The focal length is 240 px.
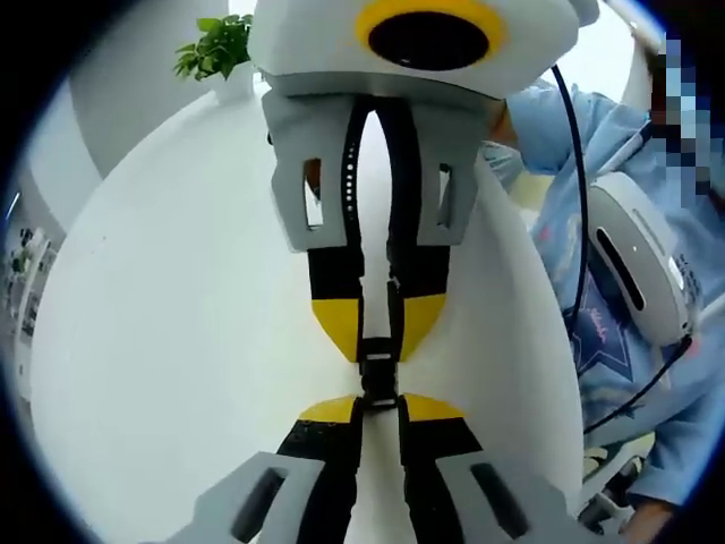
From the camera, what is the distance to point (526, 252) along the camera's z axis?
19.1 centimetres

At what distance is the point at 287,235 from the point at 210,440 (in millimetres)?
143

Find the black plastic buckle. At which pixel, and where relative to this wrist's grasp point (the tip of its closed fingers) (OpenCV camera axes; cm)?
(377, 380), offset (0.5, 0.3, 0.3)

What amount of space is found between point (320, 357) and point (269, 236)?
0.11 metres

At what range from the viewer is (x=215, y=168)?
25.7cm

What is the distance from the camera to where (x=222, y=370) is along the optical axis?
131 millimetres

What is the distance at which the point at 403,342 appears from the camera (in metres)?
0.12

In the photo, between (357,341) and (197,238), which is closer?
(357,341)

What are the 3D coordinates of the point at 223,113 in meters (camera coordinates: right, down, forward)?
(-0.397, -0.455, 0.418)

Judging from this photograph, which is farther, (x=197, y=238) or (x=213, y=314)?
(x=197, y=238)

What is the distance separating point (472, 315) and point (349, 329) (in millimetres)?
94

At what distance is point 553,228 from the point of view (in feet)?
0.70

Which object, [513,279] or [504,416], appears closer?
[504,416]

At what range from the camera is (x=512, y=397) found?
128 mm

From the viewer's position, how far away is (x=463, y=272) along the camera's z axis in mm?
177

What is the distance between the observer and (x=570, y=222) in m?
0.19

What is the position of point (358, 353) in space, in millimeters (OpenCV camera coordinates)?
(-8, 37, 128)

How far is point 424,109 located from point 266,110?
57 mm

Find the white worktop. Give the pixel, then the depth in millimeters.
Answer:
[170,340], 137 millimeters
